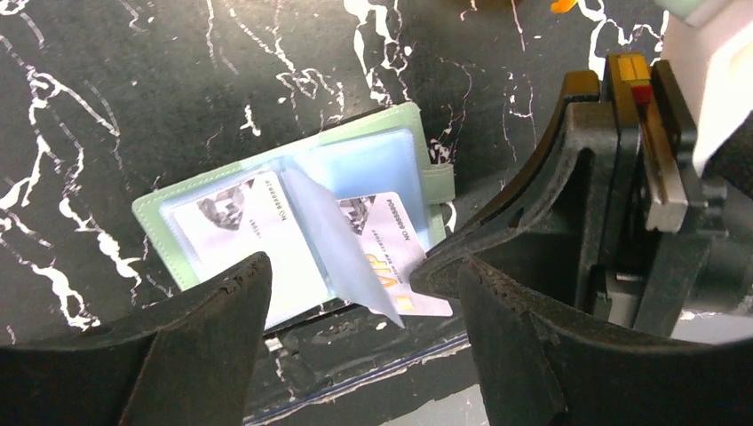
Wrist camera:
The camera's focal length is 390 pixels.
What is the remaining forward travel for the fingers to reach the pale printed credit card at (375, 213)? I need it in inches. 1.5 in
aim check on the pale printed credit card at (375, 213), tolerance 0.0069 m no
